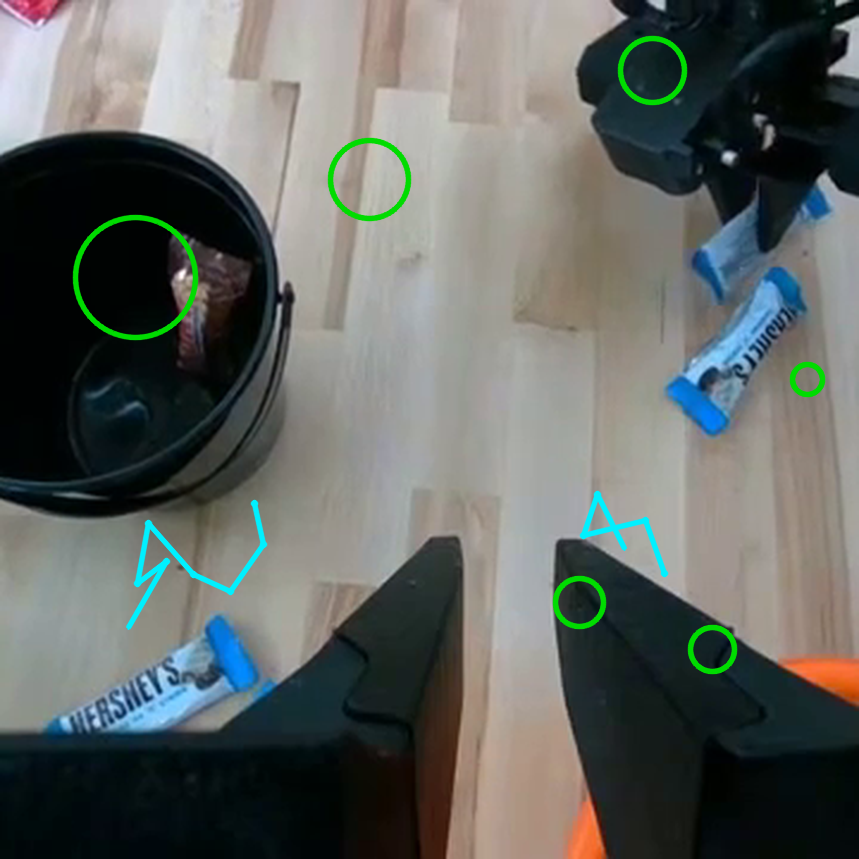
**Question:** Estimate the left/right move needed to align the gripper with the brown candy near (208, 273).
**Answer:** 112 millimeters left

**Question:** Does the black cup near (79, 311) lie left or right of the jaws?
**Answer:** Left

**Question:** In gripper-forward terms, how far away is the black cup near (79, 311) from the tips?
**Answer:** 281 millimeters

